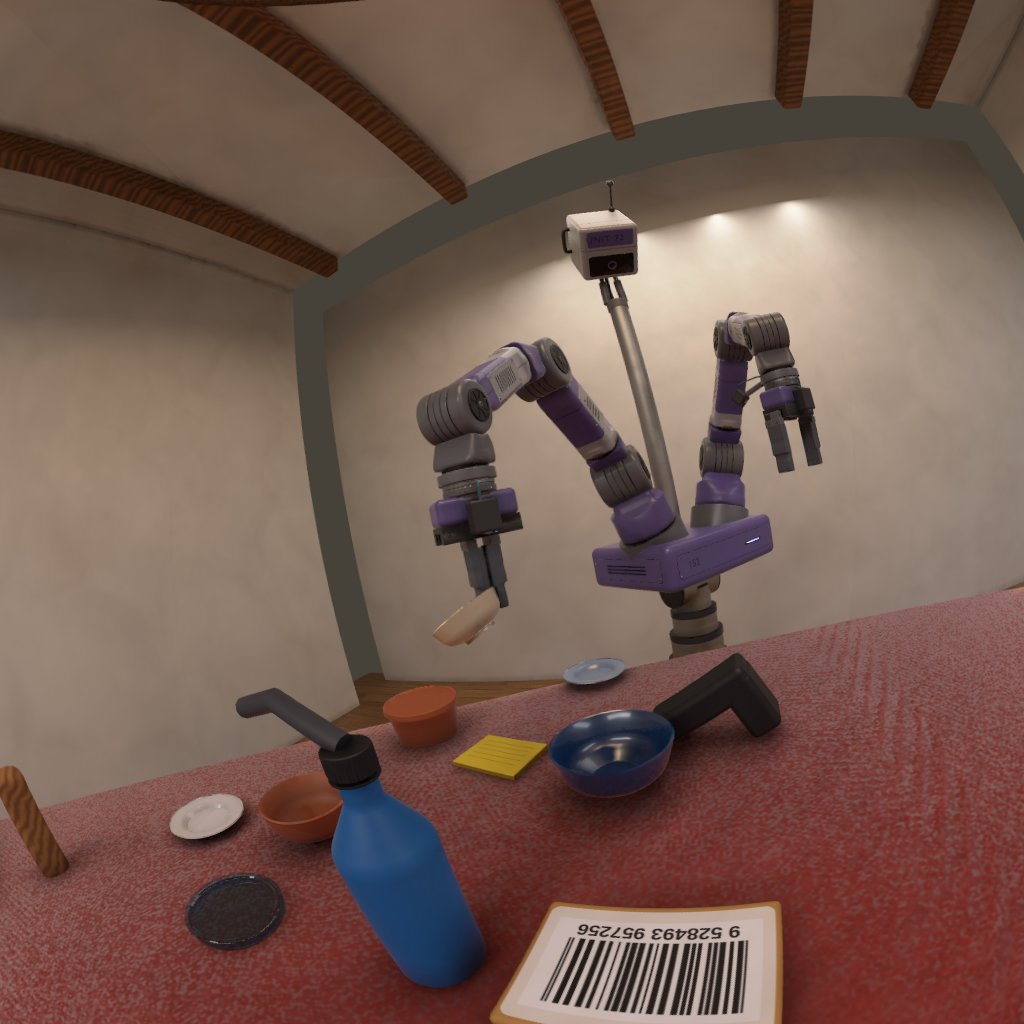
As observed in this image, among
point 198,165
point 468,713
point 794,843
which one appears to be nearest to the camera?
point 794,843

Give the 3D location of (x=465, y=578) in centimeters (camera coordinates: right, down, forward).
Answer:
(-29.5, 42.1, 273.4)

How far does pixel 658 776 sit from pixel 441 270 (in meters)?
3.079

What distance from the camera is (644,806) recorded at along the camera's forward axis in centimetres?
31.0

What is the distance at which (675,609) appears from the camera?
3.376ft

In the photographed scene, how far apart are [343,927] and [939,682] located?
0.608 metres

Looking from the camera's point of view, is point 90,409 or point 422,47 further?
point 90,409

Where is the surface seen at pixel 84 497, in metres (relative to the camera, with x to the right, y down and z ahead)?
(-1.891, -0.064, 1.270)

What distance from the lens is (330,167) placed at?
5.313 ft

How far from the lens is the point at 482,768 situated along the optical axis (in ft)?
1.391

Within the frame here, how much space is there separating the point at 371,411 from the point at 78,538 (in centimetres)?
211.3

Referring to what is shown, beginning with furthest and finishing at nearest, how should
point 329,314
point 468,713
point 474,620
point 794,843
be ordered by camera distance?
point 329,314 → point 468,713 → point 474,620 → point 794,843

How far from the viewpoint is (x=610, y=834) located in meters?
0.284

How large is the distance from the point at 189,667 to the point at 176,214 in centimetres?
226.5

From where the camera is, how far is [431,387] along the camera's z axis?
2.746 metres

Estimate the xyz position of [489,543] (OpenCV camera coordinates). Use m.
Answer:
(-0.026, 0.036, 0.498)

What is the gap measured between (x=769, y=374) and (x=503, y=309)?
2.227 m

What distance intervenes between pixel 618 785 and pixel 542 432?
7.452 feet

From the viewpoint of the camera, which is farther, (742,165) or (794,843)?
(742,165)

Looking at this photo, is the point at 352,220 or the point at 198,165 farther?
the point at 352,220

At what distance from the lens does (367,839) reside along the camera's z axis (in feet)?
0.521

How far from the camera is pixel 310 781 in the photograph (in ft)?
1.219

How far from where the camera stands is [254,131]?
1195 millimetres
